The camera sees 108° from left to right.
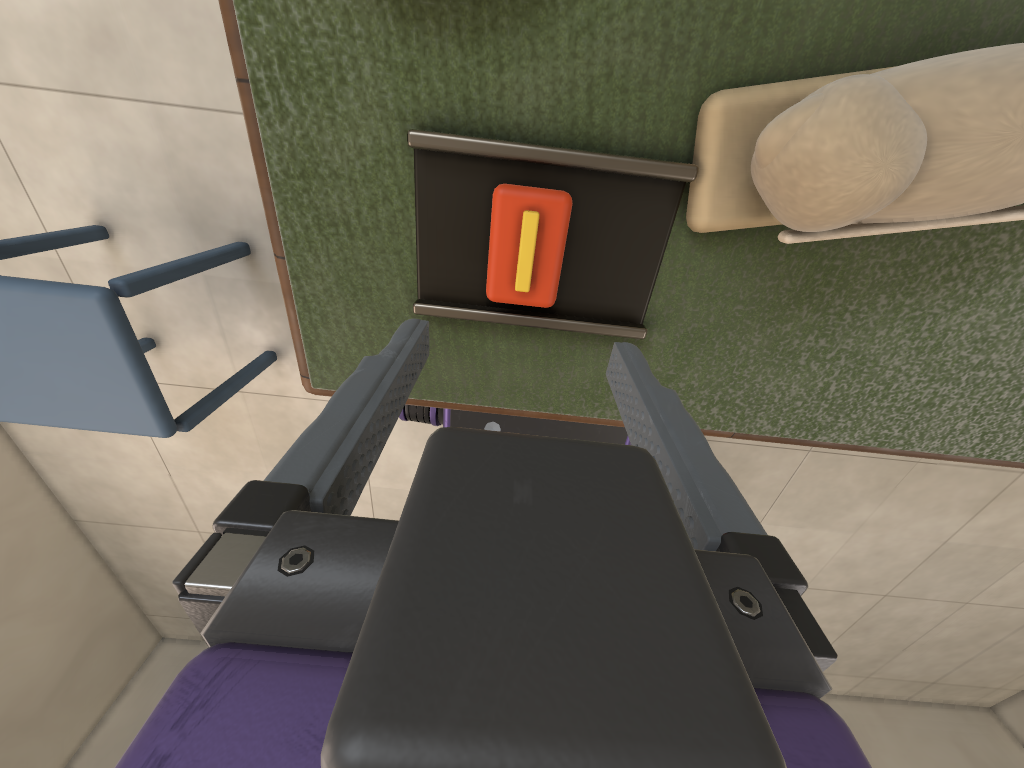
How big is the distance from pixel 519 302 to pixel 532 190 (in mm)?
84

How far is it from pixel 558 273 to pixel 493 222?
64 mm

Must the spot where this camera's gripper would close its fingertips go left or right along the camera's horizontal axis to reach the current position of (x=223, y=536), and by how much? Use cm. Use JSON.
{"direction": "left", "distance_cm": 5.4}

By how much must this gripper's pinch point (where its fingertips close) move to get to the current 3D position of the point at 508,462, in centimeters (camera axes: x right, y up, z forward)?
(-0.4, -2.6, -12.2)

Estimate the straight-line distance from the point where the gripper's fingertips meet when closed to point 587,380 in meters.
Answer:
0.242

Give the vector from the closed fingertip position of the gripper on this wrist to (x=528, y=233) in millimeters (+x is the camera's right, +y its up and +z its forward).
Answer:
(9, 96, 112)

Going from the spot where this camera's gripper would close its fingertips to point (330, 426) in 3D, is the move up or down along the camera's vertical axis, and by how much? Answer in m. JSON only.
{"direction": "down", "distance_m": 0.027}

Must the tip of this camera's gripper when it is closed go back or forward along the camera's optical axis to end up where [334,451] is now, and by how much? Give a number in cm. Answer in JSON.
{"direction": "back", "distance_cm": 8.0}

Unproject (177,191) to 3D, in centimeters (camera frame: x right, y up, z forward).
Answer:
(-85.9, 49.4, 96.2)

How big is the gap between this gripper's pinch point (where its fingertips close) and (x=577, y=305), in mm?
202

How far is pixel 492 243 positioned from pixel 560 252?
54 mm

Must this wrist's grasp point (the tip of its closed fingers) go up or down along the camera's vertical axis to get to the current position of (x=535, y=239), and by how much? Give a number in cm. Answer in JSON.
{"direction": "up", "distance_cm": 9.3}

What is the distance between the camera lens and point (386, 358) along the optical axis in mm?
128

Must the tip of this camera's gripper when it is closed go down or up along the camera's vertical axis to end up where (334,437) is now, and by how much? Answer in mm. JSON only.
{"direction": "down", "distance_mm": 29}

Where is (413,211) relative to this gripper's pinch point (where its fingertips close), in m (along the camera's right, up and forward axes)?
(-0.087, 0.130, 0.149)

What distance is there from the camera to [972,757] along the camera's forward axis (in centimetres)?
213.2

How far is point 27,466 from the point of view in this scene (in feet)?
4.864

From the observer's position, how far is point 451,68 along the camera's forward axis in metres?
0.267

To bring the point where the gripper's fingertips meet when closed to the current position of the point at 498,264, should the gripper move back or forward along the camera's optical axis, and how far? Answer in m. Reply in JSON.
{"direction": "forward", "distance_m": 0.130}

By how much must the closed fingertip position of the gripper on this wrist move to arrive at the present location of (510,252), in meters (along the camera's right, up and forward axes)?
(-0.005, 0.087, 0.125)
